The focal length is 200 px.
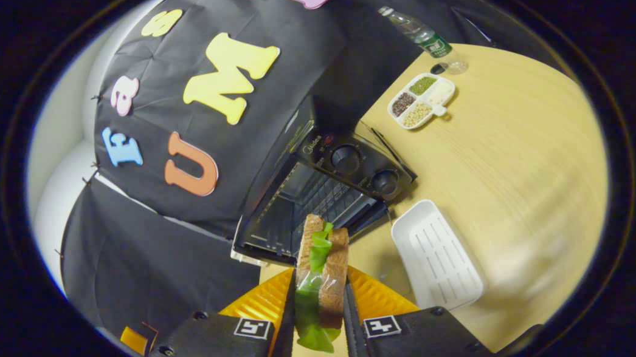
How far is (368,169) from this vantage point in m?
0.23

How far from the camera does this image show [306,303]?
9.1 cm

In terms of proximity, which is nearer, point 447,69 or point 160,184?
point 447,69

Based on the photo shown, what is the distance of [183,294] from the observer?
0.64 m

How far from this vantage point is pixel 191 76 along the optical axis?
509 millimetres

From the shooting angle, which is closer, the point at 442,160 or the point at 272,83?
the point at 442,160

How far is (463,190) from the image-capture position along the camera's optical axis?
0.22 meters

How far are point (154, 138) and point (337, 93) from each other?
816 mm

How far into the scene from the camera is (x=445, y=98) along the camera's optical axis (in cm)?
29.0

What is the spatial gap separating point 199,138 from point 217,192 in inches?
12.57

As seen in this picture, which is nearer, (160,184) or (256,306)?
(256,306)

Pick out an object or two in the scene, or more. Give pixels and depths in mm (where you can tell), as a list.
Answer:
- oven [314, 199]
- sandwich [321, 272]: 106 mm

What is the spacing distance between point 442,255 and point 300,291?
186 mm

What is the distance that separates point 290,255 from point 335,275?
12.71 inches

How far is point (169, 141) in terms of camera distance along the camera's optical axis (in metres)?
0.67

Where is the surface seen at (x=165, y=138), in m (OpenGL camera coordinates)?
(-0.675, 0.221, -0.654)

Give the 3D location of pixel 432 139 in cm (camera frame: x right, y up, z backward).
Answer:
(21.2, 8.5, -31.1)

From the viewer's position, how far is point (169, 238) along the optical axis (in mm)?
629
